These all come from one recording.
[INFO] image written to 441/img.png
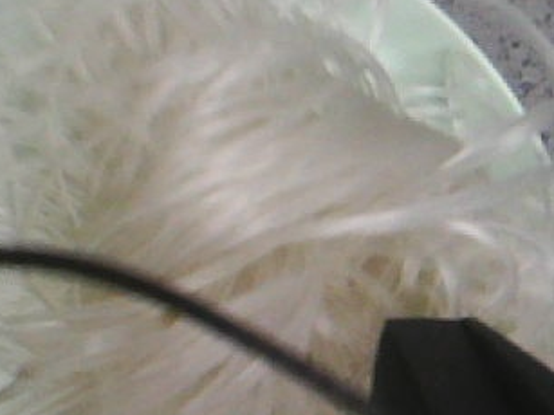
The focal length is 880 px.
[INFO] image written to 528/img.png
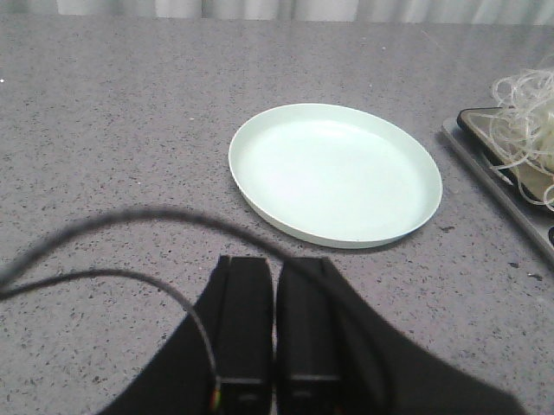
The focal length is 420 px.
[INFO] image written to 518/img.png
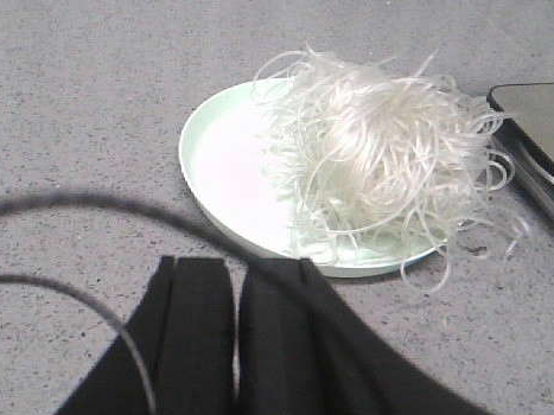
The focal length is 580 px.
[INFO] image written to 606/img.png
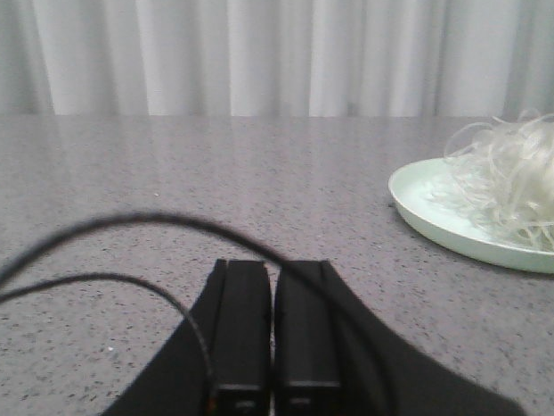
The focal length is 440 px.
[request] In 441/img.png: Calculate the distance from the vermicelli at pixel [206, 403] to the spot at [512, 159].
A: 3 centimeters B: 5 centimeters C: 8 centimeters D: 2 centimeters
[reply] C
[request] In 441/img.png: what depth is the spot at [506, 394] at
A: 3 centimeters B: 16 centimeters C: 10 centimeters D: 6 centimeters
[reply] C
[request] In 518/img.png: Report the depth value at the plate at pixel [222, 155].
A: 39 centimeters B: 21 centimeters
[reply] A
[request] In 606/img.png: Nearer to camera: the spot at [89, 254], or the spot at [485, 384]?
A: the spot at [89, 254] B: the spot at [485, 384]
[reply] B
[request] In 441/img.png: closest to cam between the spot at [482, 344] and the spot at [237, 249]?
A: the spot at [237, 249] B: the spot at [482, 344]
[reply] B
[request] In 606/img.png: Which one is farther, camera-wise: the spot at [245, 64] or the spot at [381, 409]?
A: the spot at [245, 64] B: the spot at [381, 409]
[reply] A
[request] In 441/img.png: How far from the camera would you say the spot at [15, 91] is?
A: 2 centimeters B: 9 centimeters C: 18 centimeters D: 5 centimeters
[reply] C
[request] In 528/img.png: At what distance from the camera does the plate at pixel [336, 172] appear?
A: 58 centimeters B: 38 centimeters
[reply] B
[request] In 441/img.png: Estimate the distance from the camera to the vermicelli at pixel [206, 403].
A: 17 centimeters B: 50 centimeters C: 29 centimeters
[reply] A
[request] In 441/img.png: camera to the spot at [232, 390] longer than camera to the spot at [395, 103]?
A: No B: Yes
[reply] A
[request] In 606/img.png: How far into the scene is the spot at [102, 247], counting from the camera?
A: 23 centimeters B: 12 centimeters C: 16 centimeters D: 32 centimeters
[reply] D
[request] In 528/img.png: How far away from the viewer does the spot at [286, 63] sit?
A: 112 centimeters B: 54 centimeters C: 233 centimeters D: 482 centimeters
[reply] B
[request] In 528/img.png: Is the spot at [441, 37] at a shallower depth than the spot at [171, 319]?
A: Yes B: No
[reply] B
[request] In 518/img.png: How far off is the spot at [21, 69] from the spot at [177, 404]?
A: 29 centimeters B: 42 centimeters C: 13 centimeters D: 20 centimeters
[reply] B
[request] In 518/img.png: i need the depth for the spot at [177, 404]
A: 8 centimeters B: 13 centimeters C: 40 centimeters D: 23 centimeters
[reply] A
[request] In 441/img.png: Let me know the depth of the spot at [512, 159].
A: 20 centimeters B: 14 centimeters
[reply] A
